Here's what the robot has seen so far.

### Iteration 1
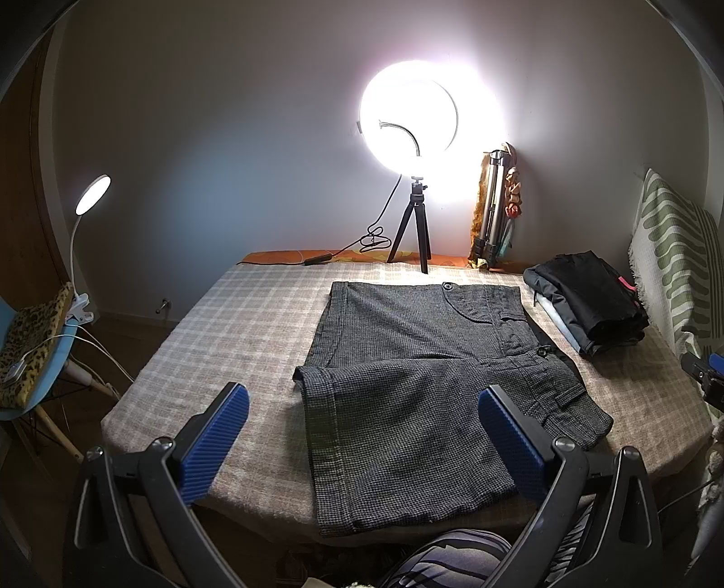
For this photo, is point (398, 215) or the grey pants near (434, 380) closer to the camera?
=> grey pants near (434, 380)

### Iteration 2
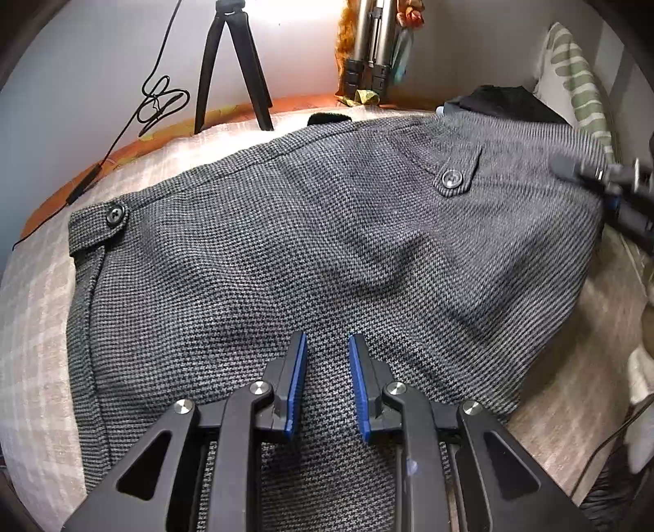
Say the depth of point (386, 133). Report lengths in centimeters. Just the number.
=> 18.5
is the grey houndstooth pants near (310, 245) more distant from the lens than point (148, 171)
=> No.
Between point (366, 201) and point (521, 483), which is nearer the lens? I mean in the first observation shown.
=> point (521, 483)
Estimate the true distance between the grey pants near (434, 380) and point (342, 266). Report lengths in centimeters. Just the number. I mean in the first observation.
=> 38.2
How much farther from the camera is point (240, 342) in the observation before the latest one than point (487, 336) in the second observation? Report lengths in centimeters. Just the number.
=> 32.8
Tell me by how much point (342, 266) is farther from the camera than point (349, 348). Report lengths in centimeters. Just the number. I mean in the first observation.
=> 22.5
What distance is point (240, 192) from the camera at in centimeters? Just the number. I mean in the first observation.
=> 66.3
